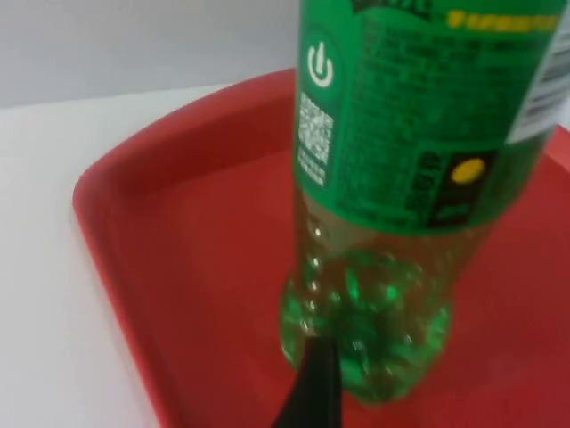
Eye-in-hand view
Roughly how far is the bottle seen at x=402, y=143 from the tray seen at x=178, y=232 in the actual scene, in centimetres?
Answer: Approx. 16.5 centimeters.
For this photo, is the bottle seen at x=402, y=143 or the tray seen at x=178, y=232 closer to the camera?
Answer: The bottle.
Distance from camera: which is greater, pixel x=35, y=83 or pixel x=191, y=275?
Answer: Pixel x=35, y=83.
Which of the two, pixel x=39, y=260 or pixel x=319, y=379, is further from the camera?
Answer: Pixel x=39, y=260.
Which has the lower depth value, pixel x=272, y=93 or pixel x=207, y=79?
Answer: Pixel x=272, y=93.
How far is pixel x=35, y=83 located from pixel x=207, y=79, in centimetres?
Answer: Approx. 9.5 centimeters.
